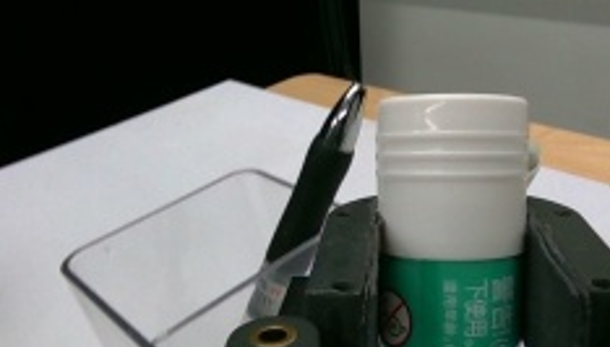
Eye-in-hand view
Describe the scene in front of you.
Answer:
A white cylindrical object with a green label sits between the dark jaws of my gripper. To its left, a dark pen with a shiny silver end leans in a clear, open container. Behind them are a white surface, some light wood, and a dark area at the upper left.
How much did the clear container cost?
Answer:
I can't tell what the clear container cost from a photo.
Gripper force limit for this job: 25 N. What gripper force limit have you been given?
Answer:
25 N
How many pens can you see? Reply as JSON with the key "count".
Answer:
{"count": 1}
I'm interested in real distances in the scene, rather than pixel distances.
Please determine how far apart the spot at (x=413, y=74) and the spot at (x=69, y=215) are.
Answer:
approx. 1.520 meters
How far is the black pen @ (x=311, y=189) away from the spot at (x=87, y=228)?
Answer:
approx. 0.278 meters
